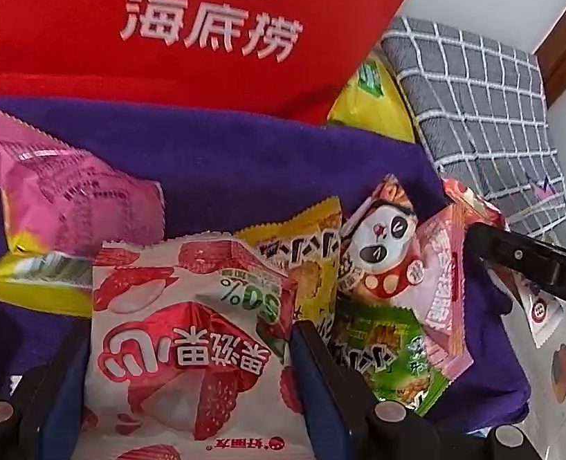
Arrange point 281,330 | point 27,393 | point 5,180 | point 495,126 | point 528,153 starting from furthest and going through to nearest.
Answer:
point 528,153, point 495,126, point 5,180, point 281,330, point 27,393

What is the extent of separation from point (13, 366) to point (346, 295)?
0.531ft

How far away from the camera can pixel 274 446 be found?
0.316 feet

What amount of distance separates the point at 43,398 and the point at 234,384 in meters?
0.045

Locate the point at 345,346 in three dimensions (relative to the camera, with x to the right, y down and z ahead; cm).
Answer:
(3.3, 5.7, 20.6)

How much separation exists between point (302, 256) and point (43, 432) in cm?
13.8

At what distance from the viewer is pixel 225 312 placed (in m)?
0.109

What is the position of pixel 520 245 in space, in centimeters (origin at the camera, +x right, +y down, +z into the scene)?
(13.2, 0.9, 20.8)

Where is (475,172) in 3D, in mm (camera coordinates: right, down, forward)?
(168, -47, 340)

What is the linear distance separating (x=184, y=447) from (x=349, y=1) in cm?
22.2

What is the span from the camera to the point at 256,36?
0.211 meters

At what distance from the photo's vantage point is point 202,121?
9.40 inches

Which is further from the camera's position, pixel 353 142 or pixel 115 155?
pixel 353 142

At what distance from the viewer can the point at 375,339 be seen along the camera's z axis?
19.4 centimetres

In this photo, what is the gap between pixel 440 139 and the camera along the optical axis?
323 mm

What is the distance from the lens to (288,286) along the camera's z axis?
12.6 centimetres

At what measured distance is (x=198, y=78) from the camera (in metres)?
0.224

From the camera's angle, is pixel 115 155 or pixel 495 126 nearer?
pixel 115 155

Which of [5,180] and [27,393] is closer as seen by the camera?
[27,393]

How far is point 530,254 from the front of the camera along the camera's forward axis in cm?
19.6

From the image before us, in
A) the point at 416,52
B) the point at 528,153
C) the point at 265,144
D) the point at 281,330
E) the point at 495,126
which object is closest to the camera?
the point at 281,330

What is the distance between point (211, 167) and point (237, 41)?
0.079m

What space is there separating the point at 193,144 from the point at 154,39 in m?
0.069
